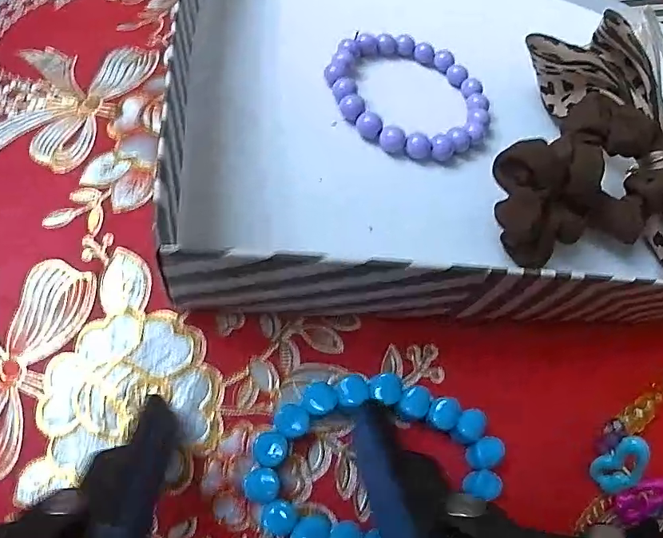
1. Tell me the distance from the camera to the point at (356, 23). Give it in cm. No need to be exact.
21 centimetres
2. I'd like to know which is nearer the camera: the point at (164, 176) or the point at (454, 95).
the point at (164, 176)
3. Tell which is farther away: the point at (315, 154) or the point at (163, 433).
the point at (315, 154)
4. The point at (356, 23) to the point at (515, 405), how far? Give it in cm. No need to be exact.
17 centimetres
5. From the viewpoint of this shot, is the point at (515, 405) under 7 centimetres away?
no
